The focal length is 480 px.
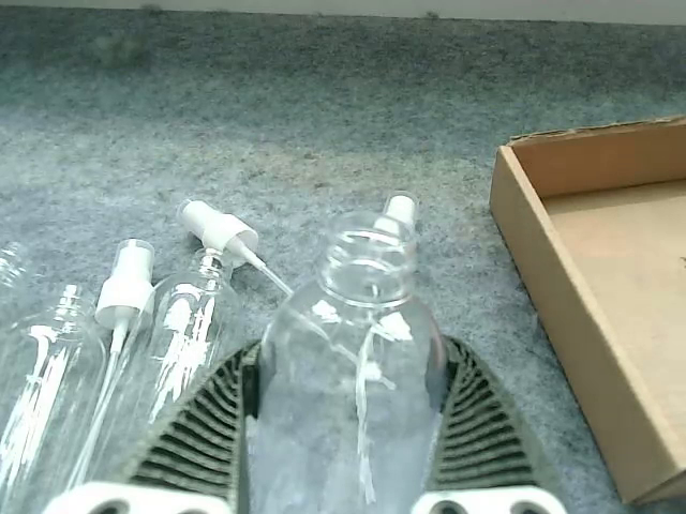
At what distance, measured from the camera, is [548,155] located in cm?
24.0

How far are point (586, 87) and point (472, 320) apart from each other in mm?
210

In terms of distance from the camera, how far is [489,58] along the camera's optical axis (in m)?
0.36

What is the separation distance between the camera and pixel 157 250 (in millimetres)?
253

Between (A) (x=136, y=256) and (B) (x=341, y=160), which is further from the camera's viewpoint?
(B) (x=341, y=160)

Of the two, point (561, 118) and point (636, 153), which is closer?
point (636, 153)

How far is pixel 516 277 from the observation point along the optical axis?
232 millimetres

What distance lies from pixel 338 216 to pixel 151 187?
4.47 inches

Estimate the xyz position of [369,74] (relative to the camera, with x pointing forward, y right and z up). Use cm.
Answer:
(34.9, 1.0, 13.2)

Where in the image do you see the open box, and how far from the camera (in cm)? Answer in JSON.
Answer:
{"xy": [558, 277], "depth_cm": 18.9}

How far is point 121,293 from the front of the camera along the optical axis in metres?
0.21

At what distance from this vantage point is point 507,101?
0.32 m

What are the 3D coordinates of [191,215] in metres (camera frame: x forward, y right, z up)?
(0.246, -0.083, 0.021)

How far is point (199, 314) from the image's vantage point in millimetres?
193

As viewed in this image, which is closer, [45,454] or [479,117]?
[45,454]

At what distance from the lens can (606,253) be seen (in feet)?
0.78

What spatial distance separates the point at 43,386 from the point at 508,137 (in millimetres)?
272

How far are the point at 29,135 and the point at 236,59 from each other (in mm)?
152
